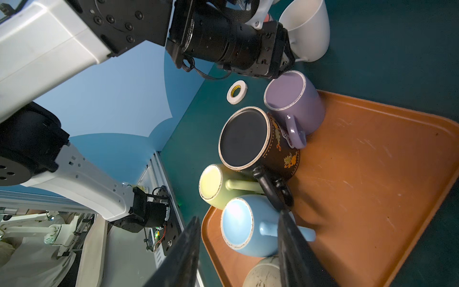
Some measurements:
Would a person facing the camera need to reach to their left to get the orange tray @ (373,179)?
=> Yes
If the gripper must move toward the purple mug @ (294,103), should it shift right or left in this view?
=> Right
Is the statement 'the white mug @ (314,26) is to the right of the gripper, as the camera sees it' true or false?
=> True
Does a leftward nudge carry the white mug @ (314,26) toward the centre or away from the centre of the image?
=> Toward the centre
